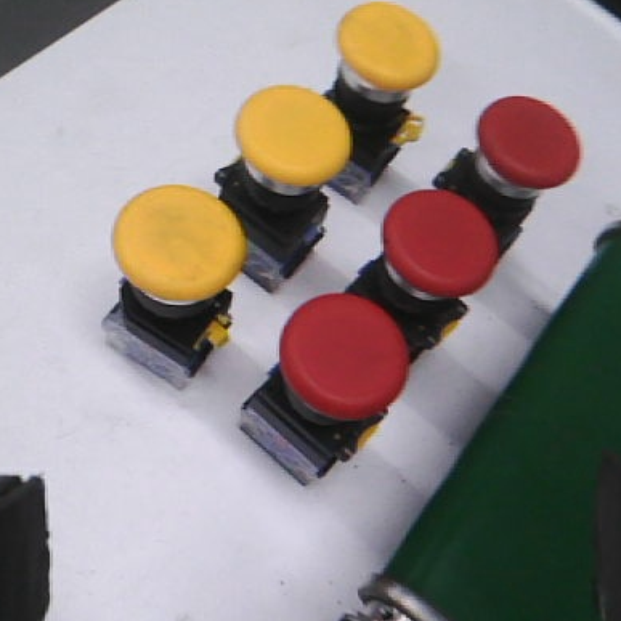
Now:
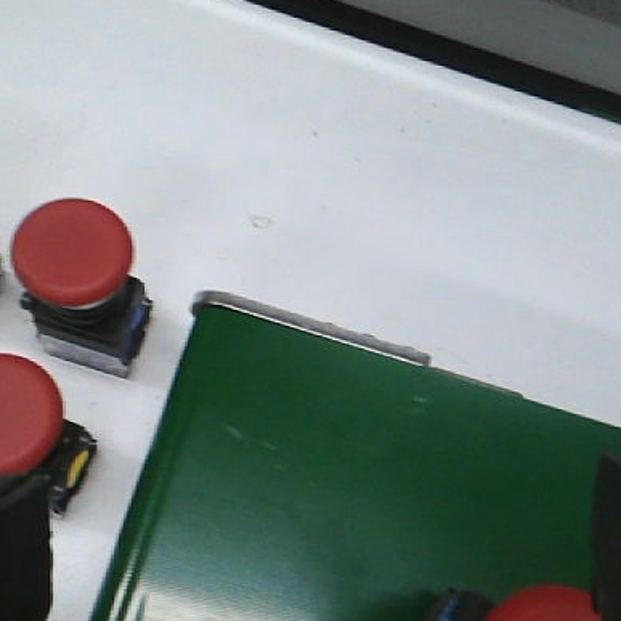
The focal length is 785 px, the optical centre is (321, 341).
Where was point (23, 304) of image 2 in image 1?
[437, 181]
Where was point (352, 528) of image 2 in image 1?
out of view
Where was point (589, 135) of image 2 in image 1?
out of view
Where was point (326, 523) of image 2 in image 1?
out of view
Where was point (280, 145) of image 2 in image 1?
out of view
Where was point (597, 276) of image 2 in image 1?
out of view
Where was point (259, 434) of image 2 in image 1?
out of view
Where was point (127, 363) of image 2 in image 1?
hidden
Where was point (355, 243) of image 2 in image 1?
out of view
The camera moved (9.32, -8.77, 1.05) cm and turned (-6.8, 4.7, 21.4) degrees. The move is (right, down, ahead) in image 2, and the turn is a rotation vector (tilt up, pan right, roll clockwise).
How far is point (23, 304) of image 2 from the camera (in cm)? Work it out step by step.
In image 1: (437, 181)
Lens distortion: small
Corrected for the turn = (437, 181) rotated by (6.8, -4.7, -21.4) degrees = (291, 64)
Parallax in x = 291 - 23 = 268 px
Pixels from centre = 291 - 321 = -30 px
Depth = (focal length · move right - pixels from centre · move ahead) / parallax = (785 · 9.32 - (-30) · 1.05) / 268 = (7316.2 - (-31.5)) / 268 = 7347.7 / 268 = 27.4 cm
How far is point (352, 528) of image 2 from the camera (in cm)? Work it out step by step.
In image 1: out of view, so can't triangulate
Depth ≈ 23.8 cm
